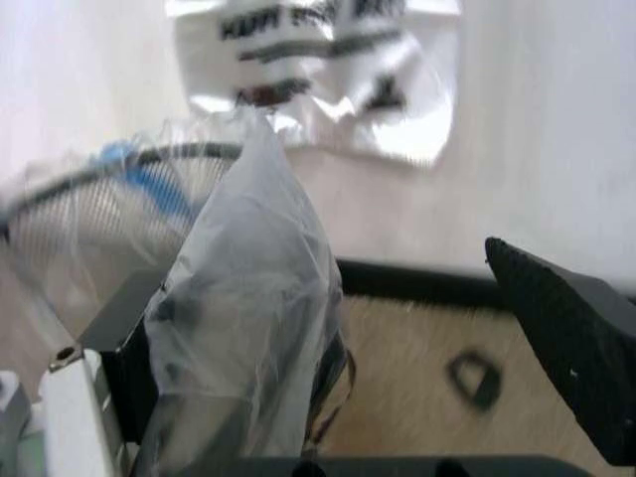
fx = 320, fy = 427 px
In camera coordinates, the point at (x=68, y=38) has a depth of 47.2 centimeters.
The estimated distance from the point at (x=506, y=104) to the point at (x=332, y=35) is 19.5 centimeters.
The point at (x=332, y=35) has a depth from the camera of 33.8 centimeters.
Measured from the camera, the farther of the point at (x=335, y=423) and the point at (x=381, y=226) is the point at (x=381, y=226).
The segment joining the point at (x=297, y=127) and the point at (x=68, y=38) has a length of 36.6 centimeters.
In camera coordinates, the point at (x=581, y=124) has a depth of 33.4 centimeters.
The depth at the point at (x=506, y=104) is 34.6 centimeters.
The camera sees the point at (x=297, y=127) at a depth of 41.3 centimeters.
